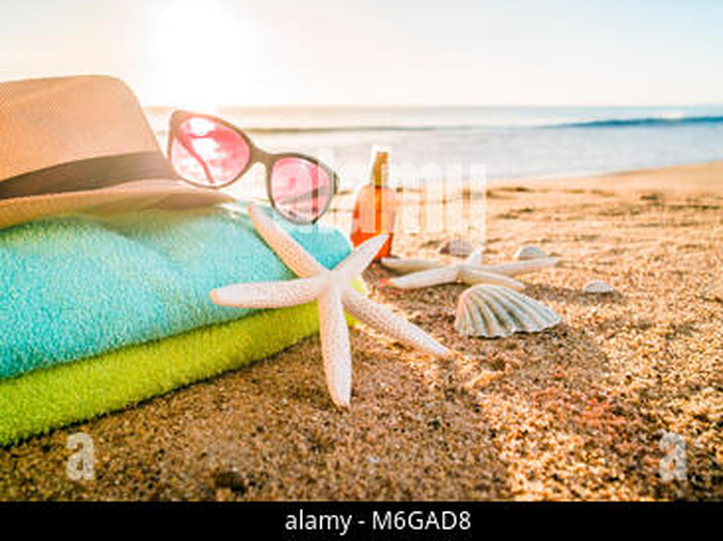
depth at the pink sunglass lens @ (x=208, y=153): 483 millimeters
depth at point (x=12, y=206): 377 millimeters
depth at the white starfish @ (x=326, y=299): 409 millimeters
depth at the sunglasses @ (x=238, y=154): 490 millimeters
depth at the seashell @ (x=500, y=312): 496 millimeters
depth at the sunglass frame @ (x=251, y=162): 491 millimeters
